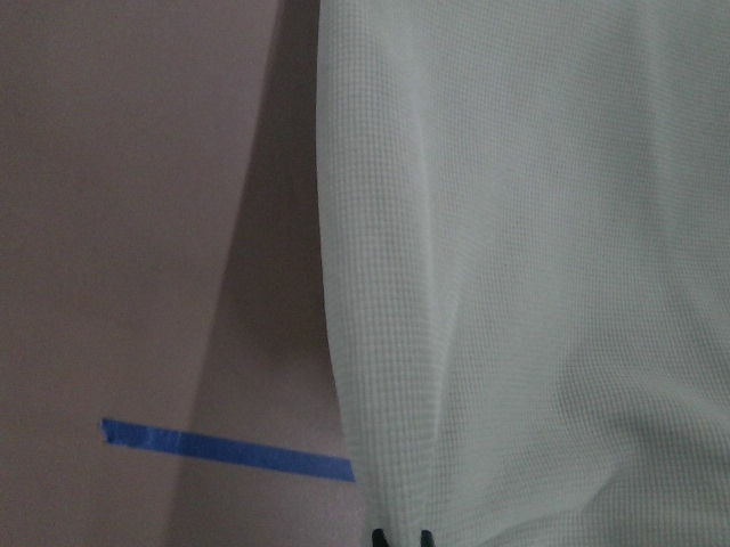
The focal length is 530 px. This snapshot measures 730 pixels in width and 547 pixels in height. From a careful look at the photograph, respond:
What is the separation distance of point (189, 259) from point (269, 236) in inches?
1.36

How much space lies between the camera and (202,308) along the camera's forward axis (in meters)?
0.225

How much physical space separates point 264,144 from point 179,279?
68 mm

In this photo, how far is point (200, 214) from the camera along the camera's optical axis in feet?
0.733

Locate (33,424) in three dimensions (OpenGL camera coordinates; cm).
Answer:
(-13.3, -5.9, -21.1)

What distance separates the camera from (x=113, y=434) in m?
0.216

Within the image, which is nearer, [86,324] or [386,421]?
[386,421]

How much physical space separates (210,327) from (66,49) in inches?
4.94

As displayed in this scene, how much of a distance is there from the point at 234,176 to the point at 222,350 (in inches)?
2.94

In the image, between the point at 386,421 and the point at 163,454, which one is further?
the point at 163,454

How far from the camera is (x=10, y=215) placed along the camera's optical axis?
0.686ft

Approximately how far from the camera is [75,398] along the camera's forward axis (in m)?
0.215

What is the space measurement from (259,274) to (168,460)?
87 millimetres

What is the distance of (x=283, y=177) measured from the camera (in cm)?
23.0

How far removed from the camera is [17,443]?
210mm

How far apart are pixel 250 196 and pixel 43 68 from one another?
0.094m

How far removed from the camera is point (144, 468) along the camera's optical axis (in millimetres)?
221

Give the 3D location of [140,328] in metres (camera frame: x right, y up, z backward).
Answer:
(-0.093, -0.022, -0.220)

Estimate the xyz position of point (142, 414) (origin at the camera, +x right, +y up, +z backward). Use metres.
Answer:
(-0.093, -0.057, -0.220)

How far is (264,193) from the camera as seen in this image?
229 millimetres
